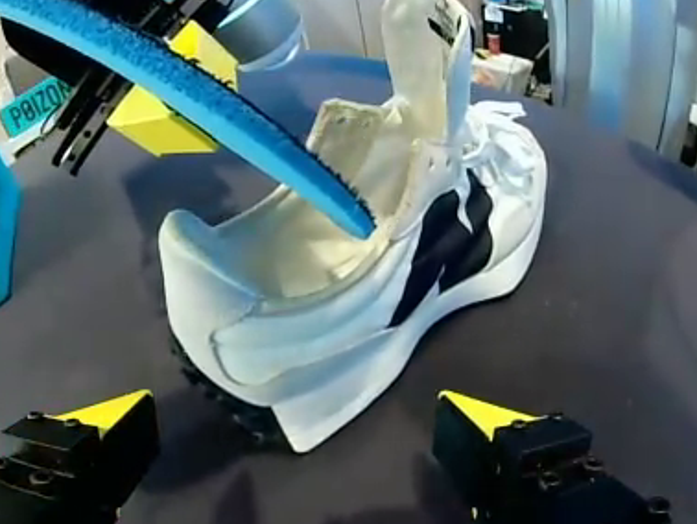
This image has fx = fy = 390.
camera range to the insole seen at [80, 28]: 1.6 inches.
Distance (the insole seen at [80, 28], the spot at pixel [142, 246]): 12.8 inches.
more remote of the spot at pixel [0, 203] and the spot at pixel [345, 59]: The spot at pixel [345, 59].
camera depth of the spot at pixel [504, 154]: 8.3 inches.
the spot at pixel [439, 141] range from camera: 6.7 inches.
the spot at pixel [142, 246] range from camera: 12.9 inches.
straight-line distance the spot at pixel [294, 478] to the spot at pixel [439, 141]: 6.9 inches.
